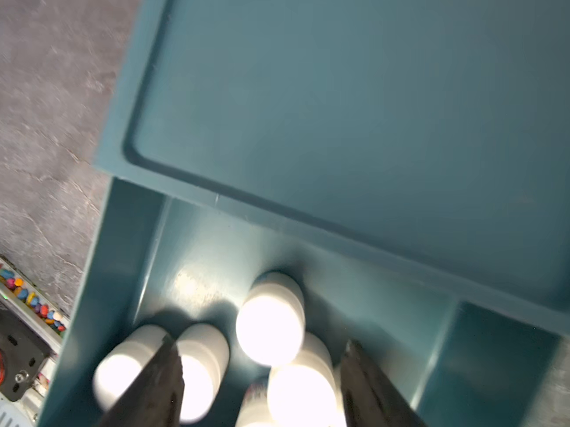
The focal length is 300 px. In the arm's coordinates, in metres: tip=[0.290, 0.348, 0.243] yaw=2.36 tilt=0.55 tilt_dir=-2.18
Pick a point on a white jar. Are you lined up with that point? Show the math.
White jar: at (269, 318)
Where the gripper would land: (269, 313)
Error right in the picture ≈ 0.000 m
Error up in the picture ≈ -0.003 m
Picture right, in the arm's axes = (cos(yaw), sin(yaw)) = (cos(2.36), sin(2.36)) = (-0.710, 0.704)
Picture up, in the arm's axes = (-sin(yaw), cos(yaw)) = (-0.704, -0.710)
Move = error right * picture right + error up * picture up = 0.000 * (-0.710, 0.704) + (-0.003) * (-0.704, -0.710) = (0.002, 0.002) m
Target = tip + move = (0.290, 0.348) + (0.002, 0.002) = (0.292, 0.350) m
Length of the move = sqrt(0.002^2 + 0.002^2) = 0.003 m
Lined up (within 0.02 m)? 0.003 < 0.02, so yes
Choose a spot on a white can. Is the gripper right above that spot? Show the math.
White can: at (202, 344)
Where the gripper would land: (269, 313)
Error right in the picture ≈ -0.038 m
Error up in the picture ≈ -0.022 m
Picture right, in the arm's axes = (cos(yaw), sin(yaw)) = (cos(2.36), sin(2.36)) = (-0.710, 0.704)
Picture up, in the arm's axes = (-sin(yaw), cos(yaw)) = (-0.704, -0.710)
Move = error right * picture right + error up * picture up = -0.038 * (-0.710, 0.704) + (-0.022) * (-0.704, -0.710) = (0.042, -0.011) m
Target = tip + move = (0.290, 0.348) + (0.042, -0.011) = (0.332, 0.337) m
Length of the move = sqrt(0.042^2 + (-0.011)^2) = 0.043 m
Lined up (within 0.02 m)? 0.043 >= 0.02, so no
